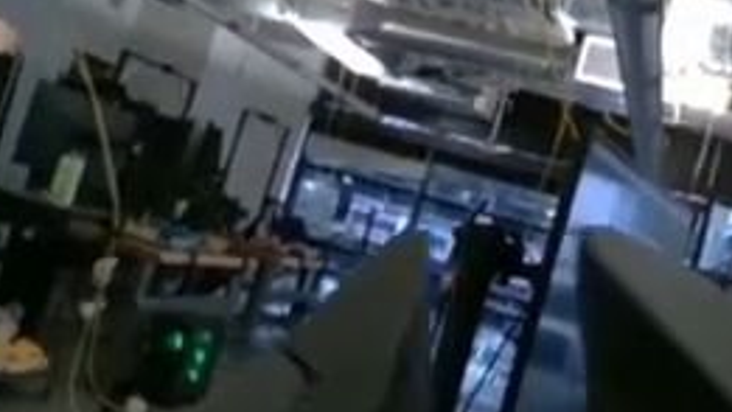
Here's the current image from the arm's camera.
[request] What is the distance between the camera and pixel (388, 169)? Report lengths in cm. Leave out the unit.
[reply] 534.7
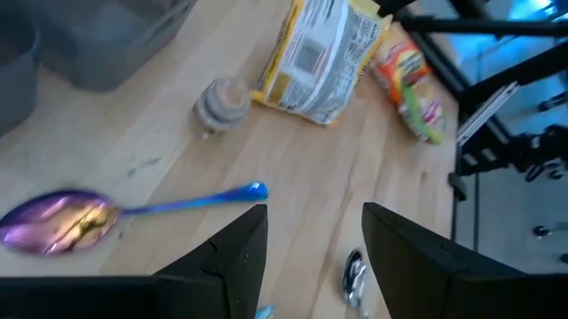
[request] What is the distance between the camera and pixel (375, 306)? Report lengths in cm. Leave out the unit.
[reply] 33.8
